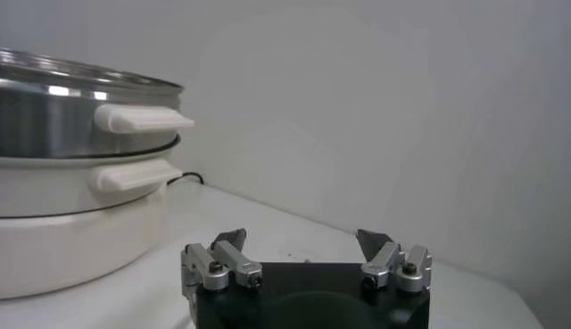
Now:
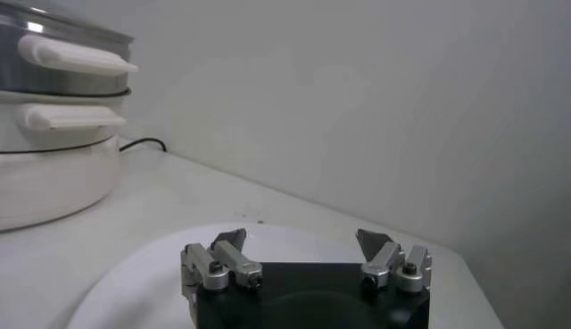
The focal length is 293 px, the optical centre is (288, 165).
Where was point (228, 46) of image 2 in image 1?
[264, 81]
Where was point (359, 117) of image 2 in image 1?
[401, 148]
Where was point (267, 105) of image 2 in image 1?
[304, 138]
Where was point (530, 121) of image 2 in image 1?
out of view
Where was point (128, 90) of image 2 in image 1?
[177, 138]
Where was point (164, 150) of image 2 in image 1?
[202, 183]
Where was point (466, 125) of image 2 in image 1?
[516, 154]
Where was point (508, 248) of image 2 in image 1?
out of view
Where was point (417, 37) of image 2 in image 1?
[459, 67]
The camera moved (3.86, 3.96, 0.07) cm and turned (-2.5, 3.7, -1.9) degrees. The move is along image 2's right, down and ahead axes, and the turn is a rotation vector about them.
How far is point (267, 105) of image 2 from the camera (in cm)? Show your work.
Match in image 1: (304, 138)
Lens distortion: small
Without the rotation = (304, 138) rotated by (2.5, -3.7, 1.9) degrees = (286, 125)
Shift in y = 125 − 105 = 20 px
Pixels from centre = 125 − 165 = -40 px
Depth = (focal length × move down − pixels from centre × move ahead) ÷ shift = (293 × 3.96 − (-40) × 0.07) ÷ 20 = (1160.28 − (-2.8)) ÷ 20 = 1163.08 ÷ 20 = 58.2 cm
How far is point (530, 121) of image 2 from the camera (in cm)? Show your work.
Match in image 1: out of view, so can't triangulate
Estimated depth ≈ 45.2 cm
